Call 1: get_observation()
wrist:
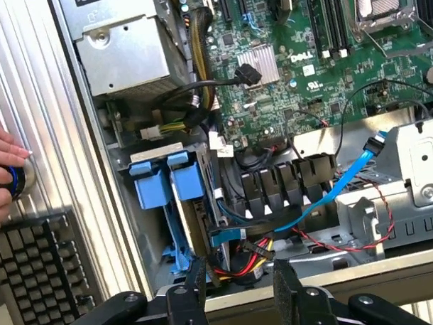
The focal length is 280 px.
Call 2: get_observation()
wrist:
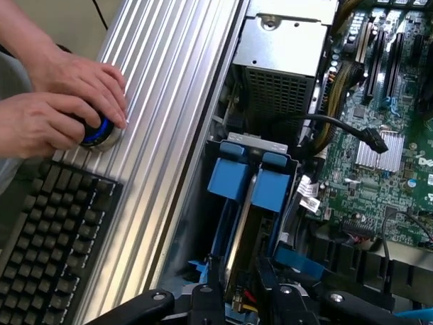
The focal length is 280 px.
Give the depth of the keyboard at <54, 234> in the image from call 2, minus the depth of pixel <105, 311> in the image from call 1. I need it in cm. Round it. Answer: 27 centimeters.
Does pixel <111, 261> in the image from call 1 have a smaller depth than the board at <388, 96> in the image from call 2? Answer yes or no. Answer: No.
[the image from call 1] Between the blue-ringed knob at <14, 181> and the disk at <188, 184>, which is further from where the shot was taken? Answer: The blue-ringed knob.
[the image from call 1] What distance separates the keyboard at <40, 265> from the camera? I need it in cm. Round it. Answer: 38 centimeters.
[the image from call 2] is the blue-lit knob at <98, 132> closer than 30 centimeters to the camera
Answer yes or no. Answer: No.
